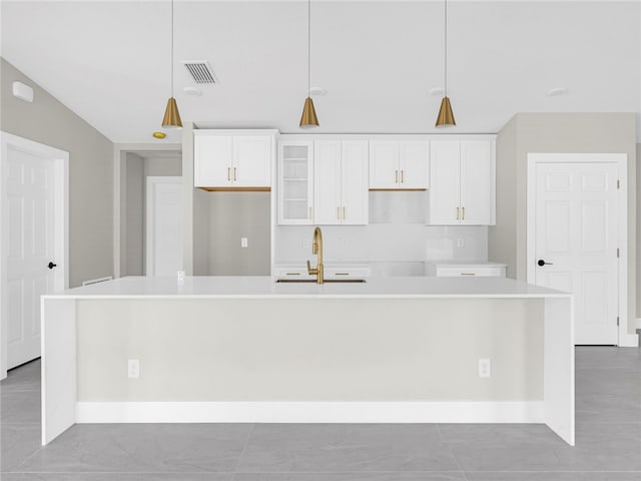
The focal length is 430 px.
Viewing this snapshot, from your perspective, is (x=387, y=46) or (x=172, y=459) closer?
(x=172, y=459)

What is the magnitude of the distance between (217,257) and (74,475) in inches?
136

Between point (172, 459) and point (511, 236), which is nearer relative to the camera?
point (172, 459)

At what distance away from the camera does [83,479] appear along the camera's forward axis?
2057 millimetres

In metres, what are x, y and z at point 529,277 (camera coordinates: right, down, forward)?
(2.16, 0.38, 4.48)

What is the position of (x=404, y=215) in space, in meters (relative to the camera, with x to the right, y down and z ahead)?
(1.04, -0.30, 5.36)

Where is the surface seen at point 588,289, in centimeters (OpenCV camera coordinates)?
(278, 50, 450)

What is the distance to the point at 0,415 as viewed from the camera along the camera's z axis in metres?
2.78

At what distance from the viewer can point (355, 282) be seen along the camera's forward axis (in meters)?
3.13

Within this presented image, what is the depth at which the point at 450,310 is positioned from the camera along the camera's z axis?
270cm

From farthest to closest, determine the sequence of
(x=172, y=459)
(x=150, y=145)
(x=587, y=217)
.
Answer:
(x=150, y=145), (x=587, y=217), (x=172, y=459)

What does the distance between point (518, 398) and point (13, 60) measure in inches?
182

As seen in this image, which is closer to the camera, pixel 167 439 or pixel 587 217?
pixel 167 439

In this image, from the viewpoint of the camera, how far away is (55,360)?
2.49 m

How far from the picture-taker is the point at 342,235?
5383 mm

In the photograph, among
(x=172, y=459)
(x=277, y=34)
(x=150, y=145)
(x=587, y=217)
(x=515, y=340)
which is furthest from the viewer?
(x=150, y=145)

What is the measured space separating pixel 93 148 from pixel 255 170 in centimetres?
190

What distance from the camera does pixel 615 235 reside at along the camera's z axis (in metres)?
4.47

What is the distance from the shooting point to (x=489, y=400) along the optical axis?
2693 mm

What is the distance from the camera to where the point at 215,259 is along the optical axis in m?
5.41

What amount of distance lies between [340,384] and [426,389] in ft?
1.77

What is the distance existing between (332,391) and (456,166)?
325 centimetres

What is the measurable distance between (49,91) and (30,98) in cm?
32
